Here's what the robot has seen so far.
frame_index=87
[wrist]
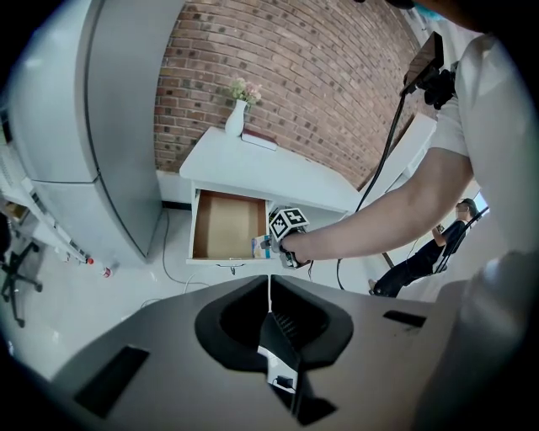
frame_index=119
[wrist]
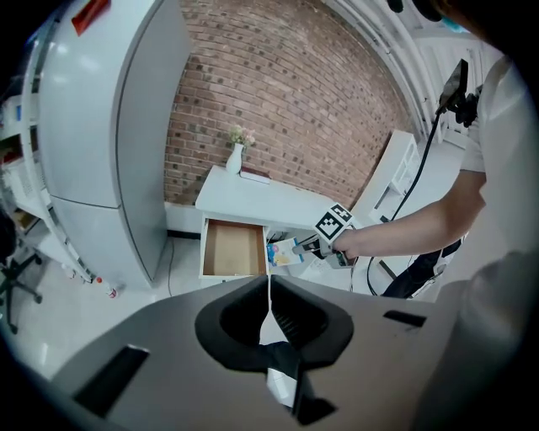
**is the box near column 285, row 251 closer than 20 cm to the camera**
No.

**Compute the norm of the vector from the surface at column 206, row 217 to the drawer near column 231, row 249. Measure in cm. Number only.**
23

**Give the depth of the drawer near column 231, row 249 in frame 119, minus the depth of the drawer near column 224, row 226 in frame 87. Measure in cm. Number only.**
9

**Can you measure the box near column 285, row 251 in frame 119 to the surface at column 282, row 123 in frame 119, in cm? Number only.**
100

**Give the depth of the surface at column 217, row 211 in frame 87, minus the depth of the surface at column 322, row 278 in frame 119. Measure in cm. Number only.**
-87

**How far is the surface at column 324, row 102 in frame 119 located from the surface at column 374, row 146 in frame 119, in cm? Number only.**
106

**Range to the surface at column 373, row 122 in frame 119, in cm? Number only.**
113

